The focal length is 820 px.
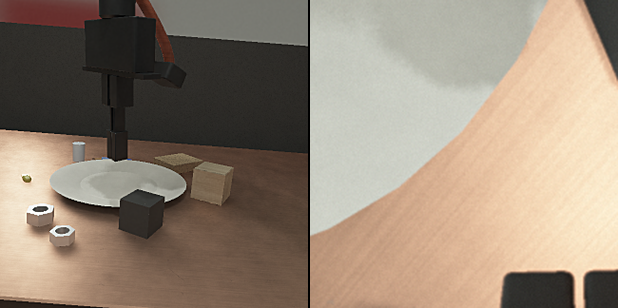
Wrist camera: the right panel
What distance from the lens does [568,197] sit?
208 mm

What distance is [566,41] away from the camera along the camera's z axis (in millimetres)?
192

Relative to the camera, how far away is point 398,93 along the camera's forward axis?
0.622 ft

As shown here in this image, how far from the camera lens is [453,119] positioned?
0.616 ft

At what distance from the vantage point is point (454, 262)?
0.719 feet

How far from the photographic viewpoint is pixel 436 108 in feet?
0.617

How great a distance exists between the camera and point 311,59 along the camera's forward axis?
19.3cm

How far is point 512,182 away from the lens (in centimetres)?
20.8

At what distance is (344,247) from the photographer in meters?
0.222

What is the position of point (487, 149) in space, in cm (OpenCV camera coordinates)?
(0.6, -0.1, 20.6)
